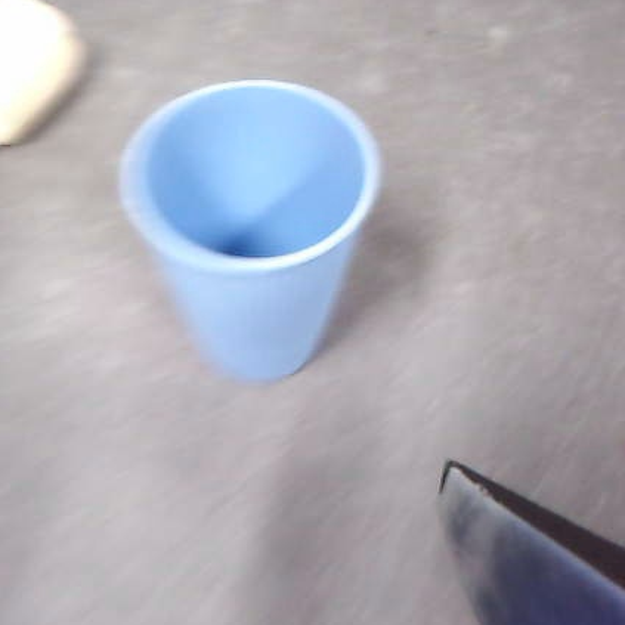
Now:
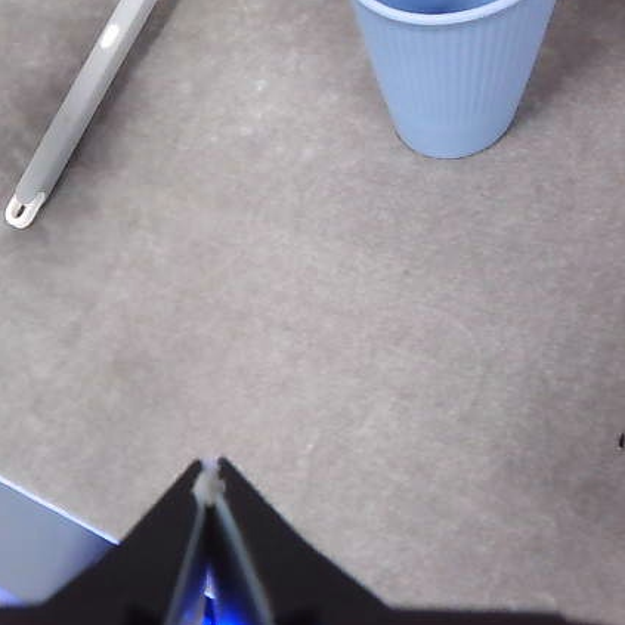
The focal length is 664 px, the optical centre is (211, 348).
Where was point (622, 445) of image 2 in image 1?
out of view
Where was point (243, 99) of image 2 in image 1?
[37, 299]
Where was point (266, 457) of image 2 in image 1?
out of view
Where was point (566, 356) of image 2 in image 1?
[386, 615]
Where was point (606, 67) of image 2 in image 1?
[398, 303]
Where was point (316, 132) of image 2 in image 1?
[118, 342]
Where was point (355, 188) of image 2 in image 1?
[159, 408]
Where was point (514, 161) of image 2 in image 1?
[320, 391]
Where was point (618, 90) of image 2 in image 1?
[410, 327]
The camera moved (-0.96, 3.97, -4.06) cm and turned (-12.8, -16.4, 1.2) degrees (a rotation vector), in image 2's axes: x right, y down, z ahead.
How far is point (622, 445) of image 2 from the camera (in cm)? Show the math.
In image 1: out of view, so can't triangulate
Estimated depth: about 26.5 cm
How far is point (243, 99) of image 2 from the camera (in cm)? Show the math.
In image 1: (37, 299)
Lens distortion: small
Without the rotation = (37, 299) rotated by (12.8, 16.4, -1.2) degrees = (226, 150)
Parallax in y = 150 - 99 = 51 px
Pixels from centre = 150 - 348 = -198 px
Depth = (focal length * move down - pixels from centre * move ahead) / parallax = (664 * 3.97 - (-198) * (-4.06)) / 51 = (2636.08 - 803.88) / 51 = 1832.2 / 51 = 35.9 cm
